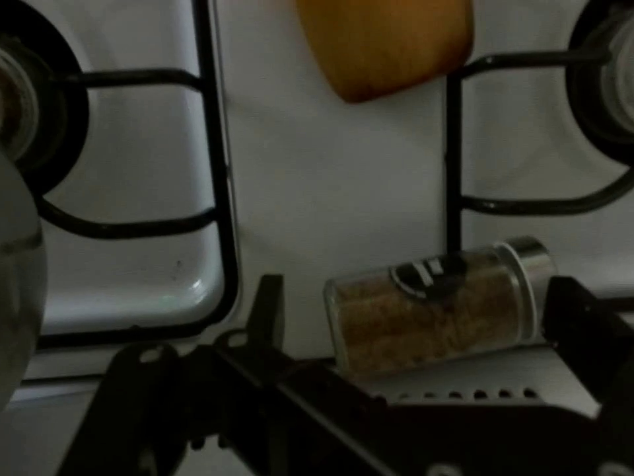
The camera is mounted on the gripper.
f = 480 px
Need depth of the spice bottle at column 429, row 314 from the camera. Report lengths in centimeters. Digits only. 18.1
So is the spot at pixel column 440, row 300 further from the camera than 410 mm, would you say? no
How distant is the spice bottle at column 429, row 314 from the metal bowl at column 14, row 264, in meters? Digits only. 0.135
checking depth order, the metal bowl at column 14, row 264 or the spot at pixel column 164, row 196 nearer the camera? metal bowl at column 14, row 264
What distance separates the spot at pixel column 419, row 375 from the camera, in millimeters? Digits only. 222
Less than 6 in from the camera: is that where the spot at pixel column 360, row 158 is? no
